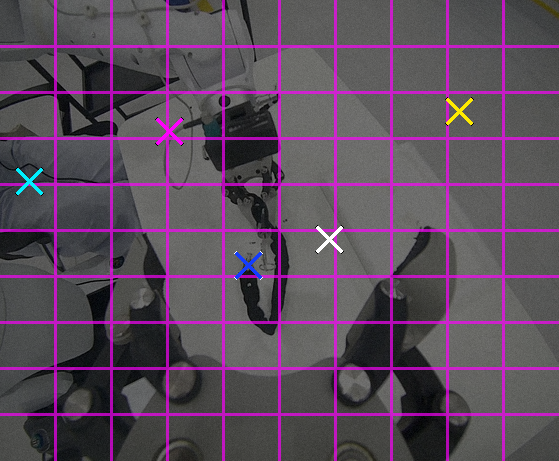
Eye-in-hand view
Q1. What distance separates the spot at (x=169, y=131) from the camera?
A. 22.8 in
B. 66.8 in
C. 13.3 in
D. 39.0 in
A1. A

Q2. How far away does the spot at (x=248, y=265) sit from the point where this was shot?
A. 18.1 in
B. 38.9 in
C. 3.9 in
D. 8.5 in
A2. A

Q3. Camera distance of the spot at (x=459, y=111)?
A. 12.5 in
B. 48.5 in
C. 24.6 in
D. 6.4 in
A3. B

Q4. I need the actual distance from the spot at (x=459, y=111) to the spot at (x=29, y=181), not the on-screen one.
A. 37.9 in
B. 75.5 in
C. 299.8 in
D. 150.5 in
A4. B

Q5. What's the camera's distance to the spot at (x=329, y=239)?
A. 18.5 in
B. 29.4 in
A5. A

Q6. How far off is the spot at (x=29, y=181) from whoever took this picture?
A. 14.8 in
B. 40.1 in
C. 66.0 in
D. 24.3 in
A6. D

